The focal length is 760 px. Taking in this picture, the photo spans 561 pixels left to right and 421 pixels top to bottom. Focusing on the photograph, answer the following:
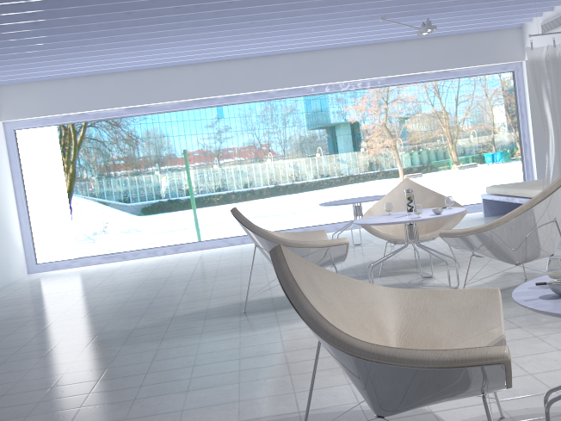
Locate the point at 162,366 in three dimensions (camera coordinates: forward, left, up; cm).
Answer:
(425, 65, -86)

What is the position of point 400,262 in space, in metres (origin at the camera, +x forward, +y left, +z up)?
(6.88, -1.09, -0.47)

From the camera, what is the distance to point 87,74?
10.0 m

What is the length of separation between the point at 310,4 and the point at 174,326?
358 centimetres

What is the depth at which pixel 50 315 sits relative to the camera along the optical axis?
6.58 m

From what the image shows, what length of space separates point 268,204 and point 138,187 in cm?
202

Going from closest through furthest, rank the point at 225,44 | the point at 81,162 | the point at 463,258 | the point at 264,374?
the point at 264,374 < the point at 463,258 < the point at 225,44 < the point at 81,162

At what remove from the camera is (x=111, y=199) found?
39.1 ft

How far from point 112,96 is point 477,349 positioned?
873 cm

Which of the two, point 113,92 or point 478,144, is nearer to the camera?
point 113,92

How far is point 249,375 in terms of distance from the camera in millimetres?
3798

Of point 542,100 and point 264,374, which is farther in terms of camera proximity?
point 542,100

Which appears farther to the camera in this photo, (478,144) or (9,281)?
(478,144)

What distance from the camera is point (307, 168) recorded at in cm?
1204

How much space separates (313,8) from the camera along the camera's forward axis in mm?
7360

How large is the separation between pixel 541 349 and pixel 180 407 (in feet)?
5.56

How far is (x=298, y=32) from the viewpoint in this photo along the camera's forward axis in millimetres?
8743

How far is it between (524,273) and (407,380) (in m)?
3.44

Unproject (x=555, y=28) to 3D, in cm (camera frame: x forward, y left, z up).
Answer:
(919, -337, 223)

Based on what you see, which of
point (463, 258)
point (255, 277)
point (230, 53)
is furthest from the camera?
point (230, 53)

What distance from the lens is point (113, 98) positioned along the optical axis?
10.1 m

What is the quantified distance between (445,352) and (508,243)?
2.74 m

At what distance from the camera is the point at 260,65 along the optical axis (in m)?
10.2
